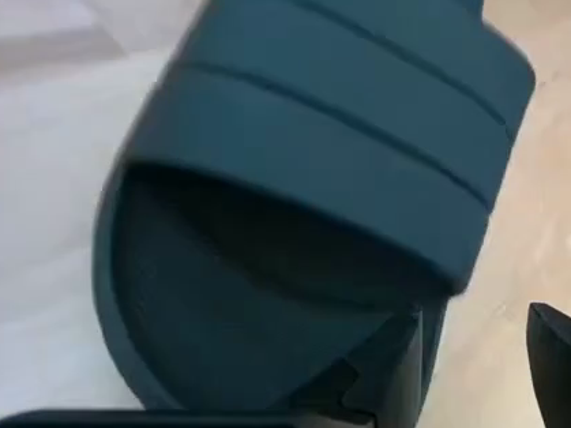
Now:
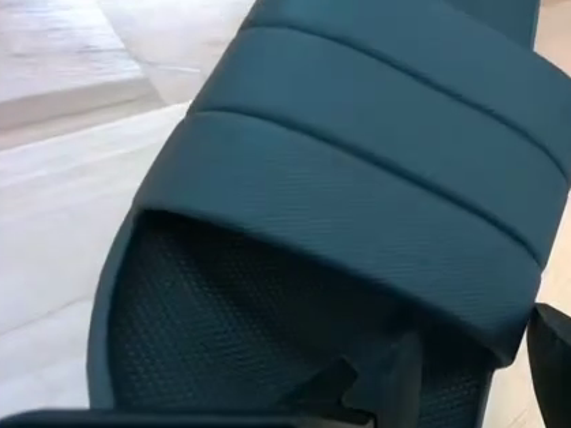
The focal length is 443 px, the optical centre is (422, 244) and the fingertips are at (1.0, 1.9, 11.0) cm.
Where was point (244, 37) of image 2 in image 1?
out of view
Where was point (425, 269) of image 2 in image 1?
[399, 218]
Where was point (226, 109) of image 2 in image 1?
[210, 68]
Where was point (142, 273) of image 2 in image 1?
[133, 223]
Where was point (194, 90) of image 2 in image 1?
[160, 42]
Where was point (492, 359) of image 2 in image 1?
[448, 289]
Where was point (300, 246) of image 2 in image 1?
[288, 196]
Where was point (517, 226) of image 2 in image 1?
[470, 180]
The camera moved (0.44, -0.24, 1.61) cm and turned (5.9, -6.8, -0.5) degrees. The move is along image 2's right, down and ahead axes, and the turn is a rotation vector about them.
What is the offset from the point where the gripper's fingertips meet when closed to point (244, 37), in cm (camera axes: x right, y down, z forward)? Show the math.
In image 1: out of view, so can't triangulate
Depth by eye: about 10.8 cm
Right of the camera = (x - centre x) * depth / focal length = (244 - 422) * 10.8 / 443 = -4.3 cm
Down from the camera = (y - centre y) * depth / focal length = (37 - 244) * 10.8 / 443 = -5.0 cm
Offset = (right, down, depth) - fingertips = (-4.3, -5.0, 10.8) - (1.0, 1.9, 11.0) = (-5.3, -6.9, -0.2) cm
Between the fingers? no
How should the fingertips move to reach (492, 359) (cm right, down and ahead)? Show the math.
In image 1: (448, 289)
Lens distortion: small
Corrected for the turn = (448, 289) rotated by (-5.9, 6.8, 0.5) degrees = (502, 337)
Parallax in y = 337 - 359 = -22 px
Pixels from centre = 337 - 244 = 93 px
Depth = (focal length * move down - pixels from centre * move ahead) / parallax = (443 * (-0.24) - 93 * 1.61) / (-22) = (-106.32 - 149.73) / (-22) = -256.05 / (-22) = 11.6 cm
Right of the camera = (x - centre x) * depth / focal length = (492 - 422) * 11.6 / 443 = 1.8 cm
Down from the camera = (y - centre y) * depth / focal length = (359 - 244) * 11.6 / 443 = 3.0 cm
Offset = (right, down, depth) - fingertips = (1.8, 3.0, 11.6) - (1.0, 1.9, 11.0) = (0.8, 1.1, 0.6) cm
Between the fingers? maybe
